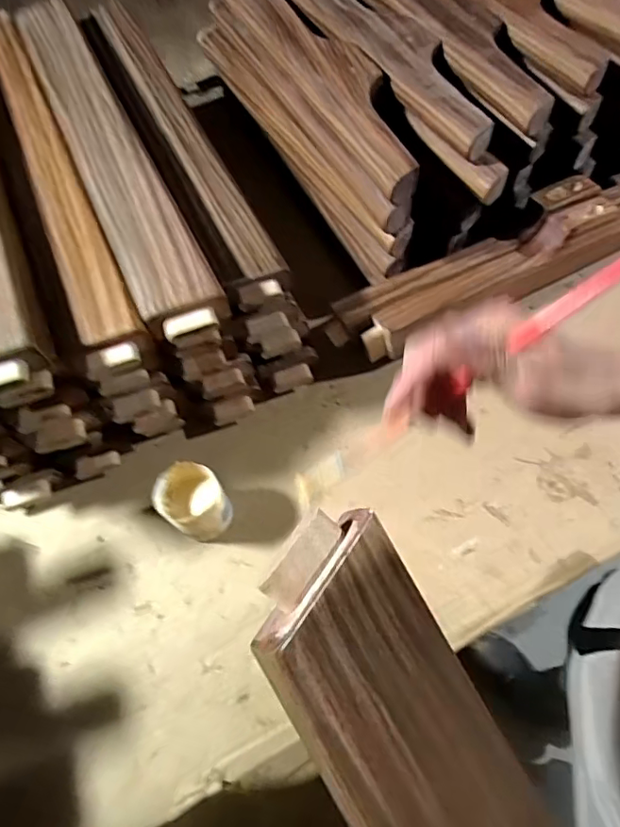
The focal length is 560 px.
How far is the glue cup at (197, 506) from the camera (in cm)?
58.9
